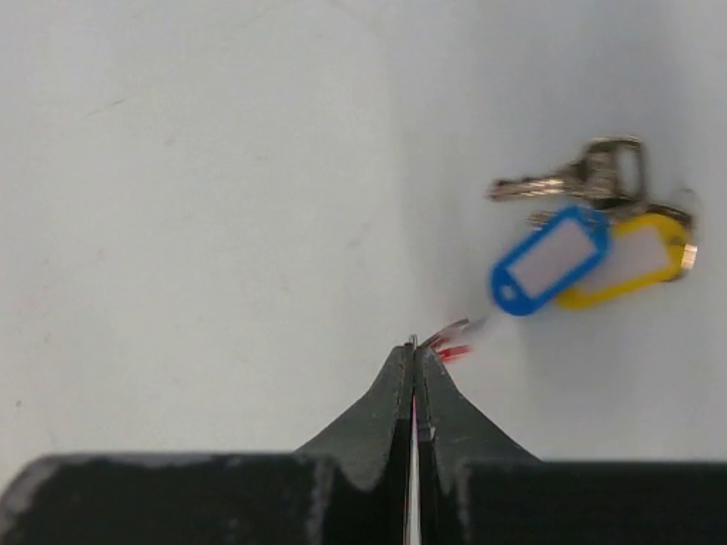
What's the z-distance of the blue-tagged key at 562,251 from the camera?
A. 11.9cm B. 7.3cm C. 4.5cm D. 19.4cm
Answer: D
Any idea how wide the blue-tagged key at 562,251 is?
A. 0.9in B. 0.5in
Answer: A
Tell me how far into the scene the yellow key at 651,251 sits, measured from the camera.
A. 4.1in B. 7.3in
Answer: B
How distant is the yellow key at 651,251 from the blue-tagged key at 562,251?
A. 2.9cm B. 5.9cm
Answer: A
